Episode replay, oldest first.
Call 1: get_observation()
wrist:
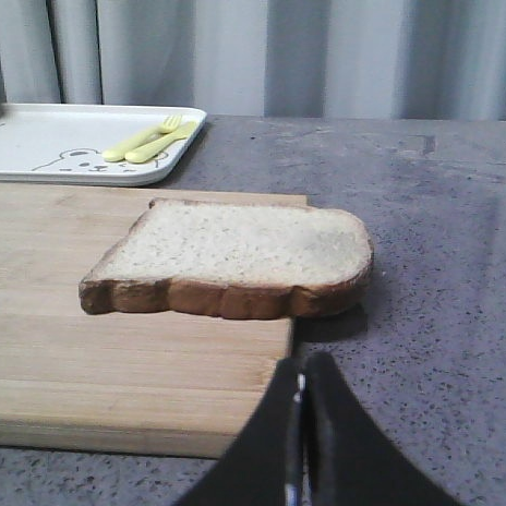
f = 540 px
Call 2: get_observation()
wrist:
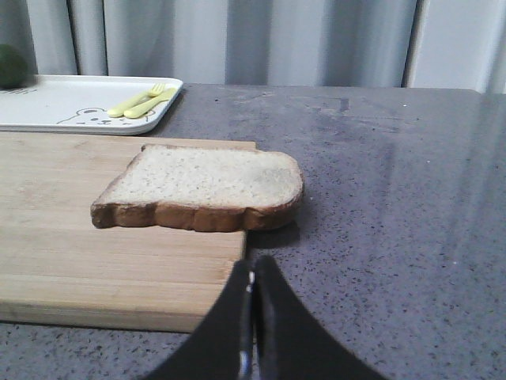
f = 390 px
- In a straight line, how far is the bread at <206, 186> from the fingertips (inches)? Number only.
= 7
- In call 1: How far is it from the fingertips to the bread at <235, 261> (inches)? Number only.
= 7
